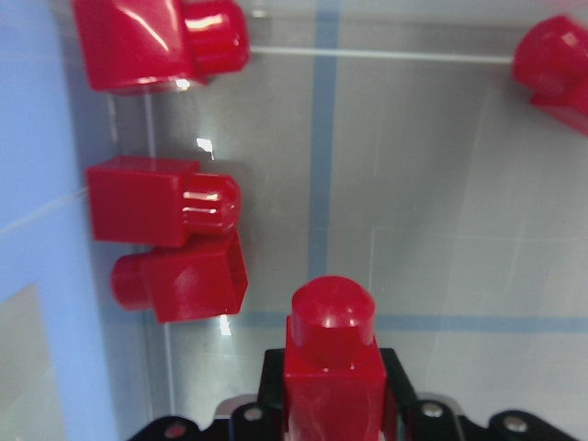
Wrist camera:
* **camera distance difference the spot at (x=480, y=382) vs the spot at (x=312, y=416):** 4 inches
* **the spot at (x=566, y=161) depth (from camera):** 8 inches
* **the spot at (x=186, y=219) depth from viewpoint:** 7 inches
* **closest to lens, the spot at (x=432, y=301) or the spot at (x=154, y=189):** The spot at (x=154, y=189)
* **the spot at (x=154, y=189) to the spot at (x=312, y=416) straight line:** 4 inches
